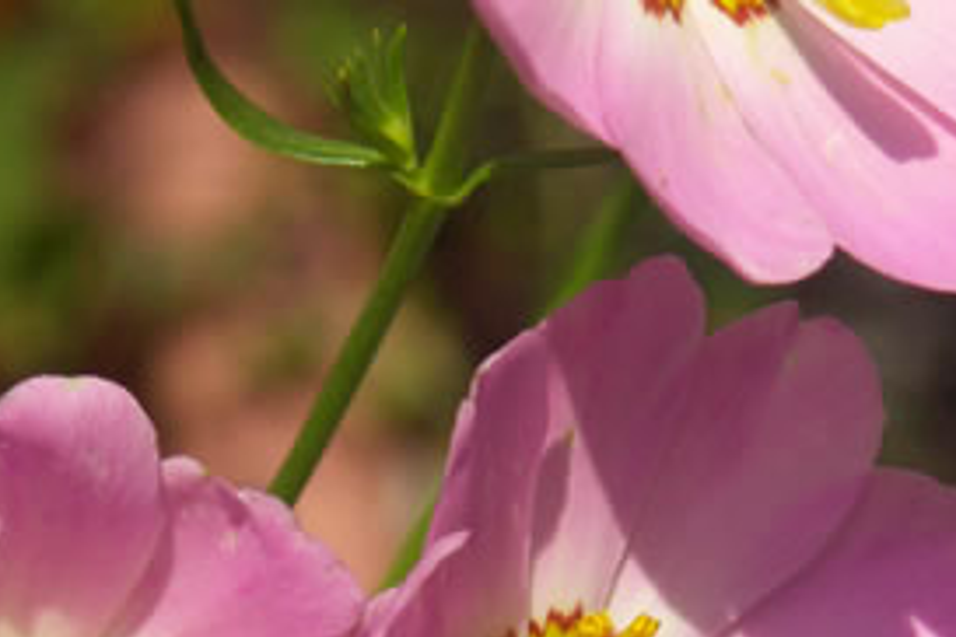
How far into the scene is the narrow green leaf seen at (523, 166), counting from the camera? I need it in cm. 16.1
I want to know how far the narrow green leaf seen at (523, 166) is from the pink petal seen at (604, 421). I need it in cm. 1.3
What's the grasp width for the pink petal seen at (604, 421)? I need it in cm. 0.9
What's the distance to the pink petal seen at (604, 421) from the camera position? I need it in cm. 16.4
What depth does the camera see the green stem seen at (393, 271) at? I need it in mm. 164
